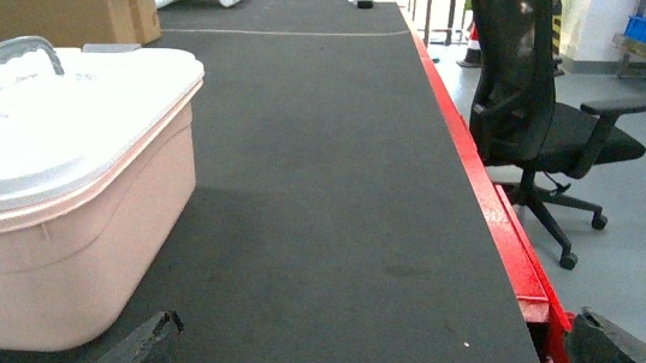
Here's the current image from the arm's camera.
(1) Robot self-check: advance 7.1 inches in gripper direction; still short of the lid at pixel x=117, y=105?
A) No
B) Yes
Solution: B
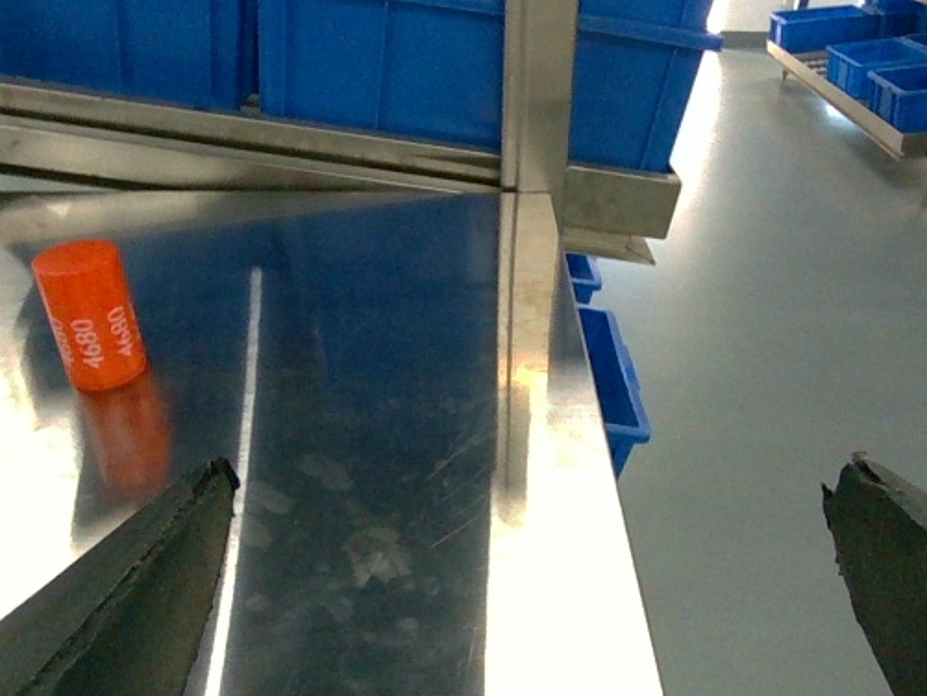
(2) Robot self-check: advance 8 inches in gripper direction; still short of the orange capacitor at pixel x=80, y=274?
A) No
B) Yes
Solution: B
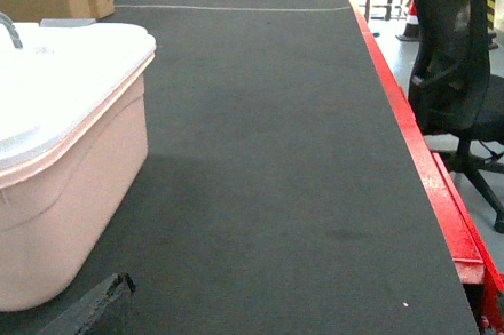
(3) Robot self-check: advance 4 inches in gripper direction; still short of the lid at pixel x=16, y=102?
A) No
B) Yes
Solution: B
